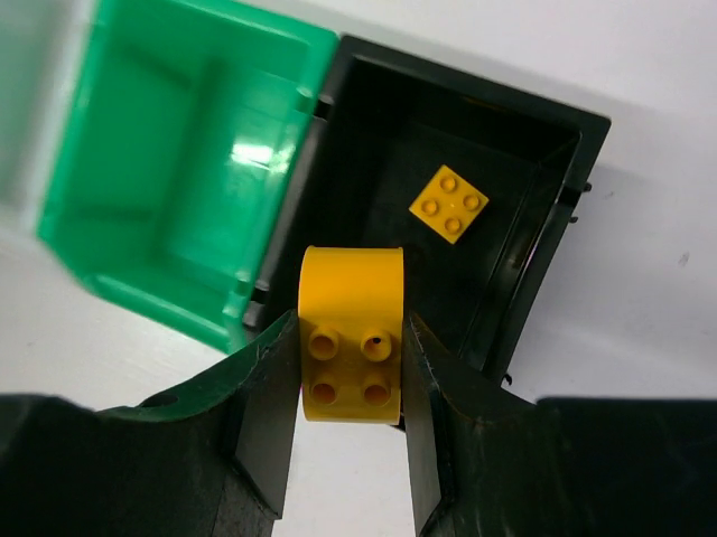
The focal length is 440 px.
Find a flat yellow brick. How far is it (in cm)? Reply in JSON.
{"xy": [449, 204], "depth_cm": 24.2}
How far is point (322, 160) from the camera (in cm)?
19.8
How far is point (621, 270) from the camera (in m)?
0.25
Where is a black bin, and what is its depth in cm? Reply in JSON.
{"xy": [482, 87], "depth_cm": 18.3}
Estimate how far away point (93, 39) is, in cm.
21.1
